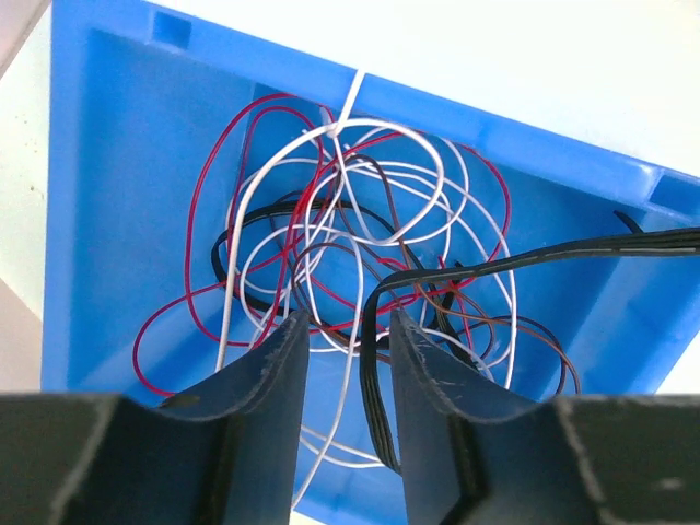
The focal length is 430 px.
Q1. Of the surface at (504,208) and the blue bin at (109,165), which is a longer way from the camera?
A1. The surface at (504,208).

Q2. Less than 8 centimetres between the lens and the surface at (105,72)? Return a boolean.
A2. False

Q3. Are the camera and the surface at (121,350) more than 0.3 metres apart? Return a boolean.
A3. False

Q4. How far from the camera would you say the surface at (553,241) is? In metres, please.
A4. 0.213 metres.

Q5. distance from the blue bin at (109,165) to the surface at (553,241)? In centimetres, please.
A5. 19.7 centimetres.

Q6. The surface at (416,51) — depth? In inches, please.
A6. 7.9 inches.

